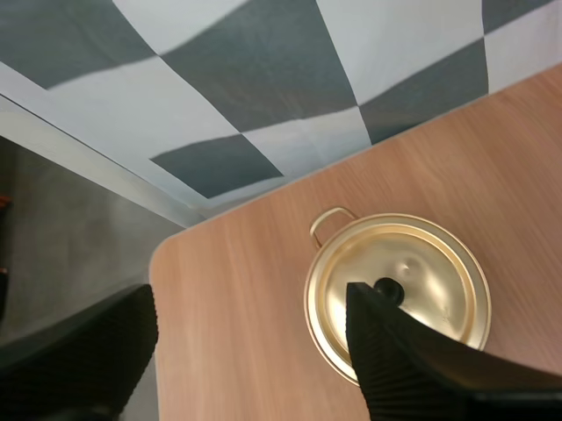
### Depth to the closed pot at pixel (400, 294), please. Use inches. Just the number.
12.5

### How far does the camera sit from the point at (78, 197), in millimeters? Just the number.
1831

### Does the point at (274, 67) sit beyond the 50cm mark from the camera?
no

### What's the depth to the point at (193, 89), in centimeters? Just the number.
38.4

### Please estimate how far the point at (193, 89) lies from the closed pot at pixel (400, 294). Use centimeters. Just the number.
30.8

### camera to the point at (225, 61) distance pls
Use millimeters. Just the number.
354

